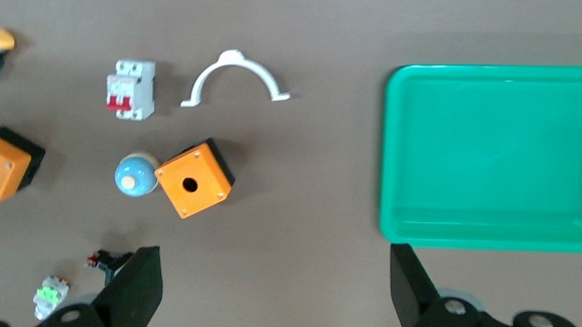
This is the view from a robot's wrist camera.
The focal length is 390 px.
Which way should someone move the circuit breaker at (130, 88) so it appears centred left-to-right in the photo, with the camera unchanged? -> right
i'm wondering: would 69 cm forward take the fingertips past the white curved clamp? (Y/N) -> Y
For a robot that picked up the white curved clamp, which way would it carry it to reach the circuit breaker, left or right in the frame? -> left
